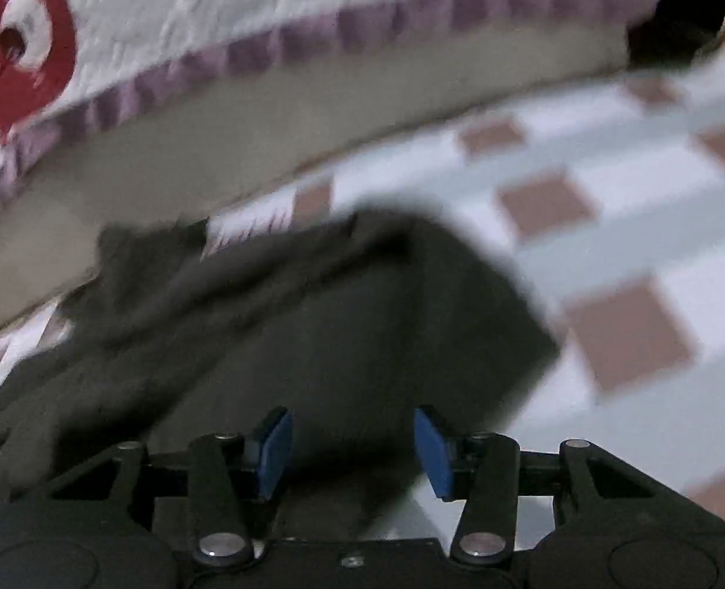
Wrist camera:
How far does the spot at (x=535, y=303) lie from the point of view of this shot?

254 millimeters.

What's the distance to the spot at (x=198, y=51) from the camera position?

388 millimeters.

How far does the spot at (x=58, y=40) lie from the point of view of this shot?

350 millimeters.

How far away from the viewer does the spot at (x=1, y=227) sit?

508 millimeters.

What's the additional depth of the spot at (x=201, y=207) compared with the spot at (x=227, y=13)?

172 millimeters.

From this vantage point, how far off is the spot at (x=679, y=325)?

201 millimeters.

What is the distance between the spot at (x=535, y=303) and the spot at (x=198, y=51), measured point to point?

402 millimeters.

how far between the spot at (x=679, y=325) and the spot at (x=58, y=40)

625 millimeters.

